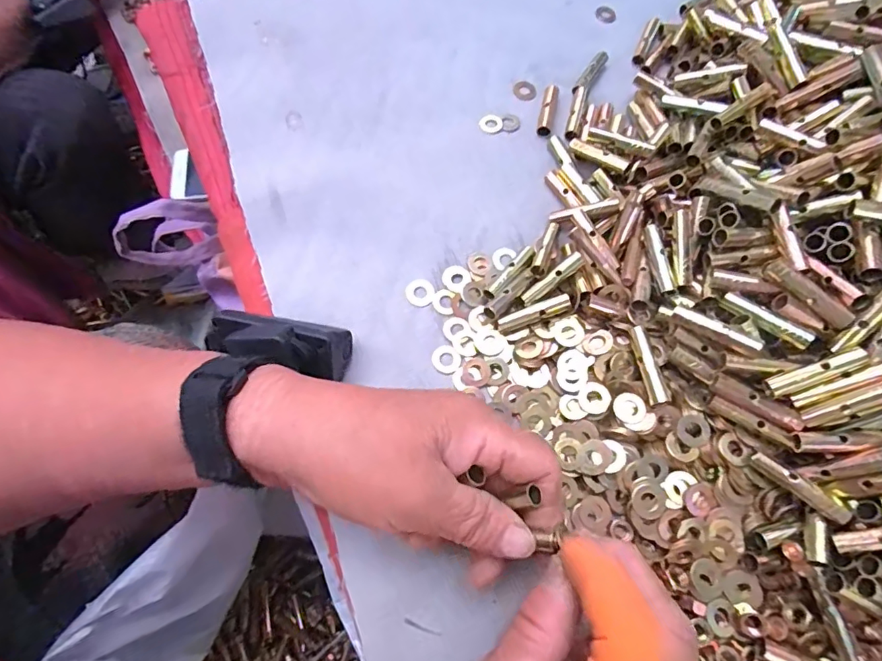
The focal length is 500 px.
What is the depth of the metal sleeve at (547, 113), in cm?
35.6
